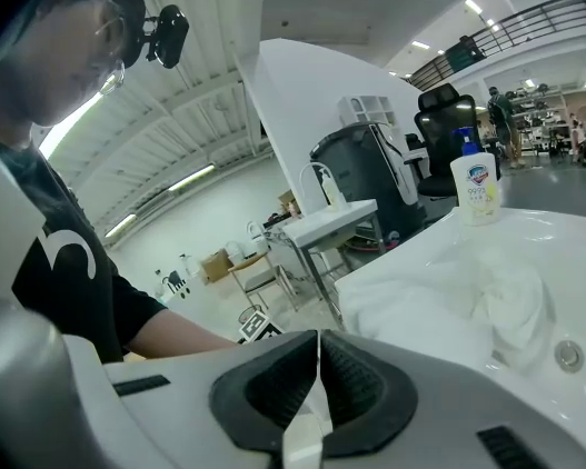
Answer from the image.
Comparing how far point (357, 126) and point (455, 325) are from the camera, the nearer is point (455, 325).
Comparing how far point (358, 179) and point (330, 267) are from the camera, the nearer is point (358, 179).
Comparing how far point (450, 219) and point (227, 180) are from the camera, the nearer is point (450, 219).
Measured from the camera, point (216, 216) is 451.8 centimetres away.
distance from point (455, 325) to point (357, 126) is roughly 142.3 centimetres
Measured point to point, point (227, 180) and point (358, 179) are 413.7 centimetres apart.
